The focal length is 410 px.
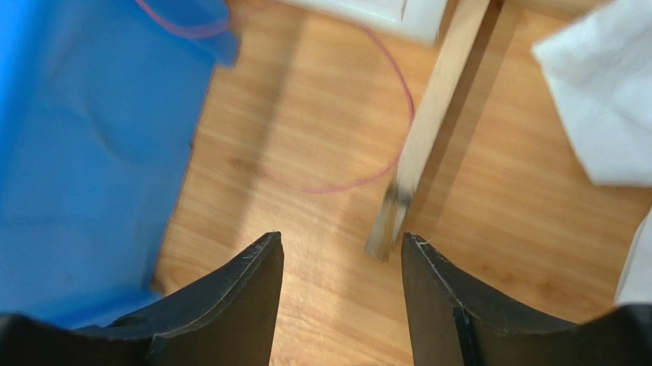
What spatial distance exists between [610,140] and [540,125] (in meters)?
0.029

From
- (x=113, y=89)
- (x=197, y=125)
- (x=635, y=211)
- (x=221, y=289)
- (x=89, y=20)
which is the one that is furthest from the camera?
(x=197, y=125)

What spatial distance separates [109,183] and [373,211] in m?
0.114

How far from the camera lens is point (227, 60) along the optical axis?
0.684 ft

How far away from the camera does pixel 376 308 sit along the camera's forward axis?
19.6 cm

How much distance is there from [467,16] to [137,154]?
0.149 metres

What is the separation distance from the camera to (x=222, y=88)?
0.711ft

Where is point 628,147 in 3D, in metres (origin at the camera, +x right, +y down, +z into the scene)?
(0.128, -0.015, 0.167)

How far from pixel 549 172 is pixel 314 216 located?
11.2 cm

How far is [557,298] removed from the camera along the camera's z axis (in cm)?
18.0

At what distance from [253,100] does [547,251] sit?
0.159m

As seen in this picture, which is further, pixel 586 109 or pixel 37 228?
pixel 586 109

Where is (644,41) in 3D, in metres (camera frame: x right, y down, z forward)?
(0.122, -0.054, 0.153)

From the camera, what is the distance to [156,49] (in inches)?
6.53

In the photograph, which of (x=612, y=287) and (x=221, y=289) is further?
(x=612, y=287)

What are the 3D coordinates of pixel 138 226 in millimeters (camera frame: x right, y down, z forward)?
(-85, 20, 190)

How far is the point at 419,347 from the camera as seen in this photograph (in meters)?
0.108

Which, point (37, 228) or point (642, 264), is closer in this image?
point (37, 228)

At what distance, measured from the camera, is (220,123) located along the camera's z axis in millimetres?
216

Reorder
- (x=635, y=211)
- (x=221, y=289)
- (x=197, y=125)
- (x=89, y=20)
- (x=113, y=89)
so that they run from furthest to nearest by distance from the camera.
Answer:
(x=197, y=125)
(x=635, y=211)
(x=113, y=89)
(x=89, y=20)
(x=221, y=289)

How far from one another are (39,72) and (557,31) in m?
0.200

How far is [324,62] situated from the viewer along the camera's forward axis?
0.207 metres

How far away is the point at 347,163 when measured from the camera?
0.202 metres
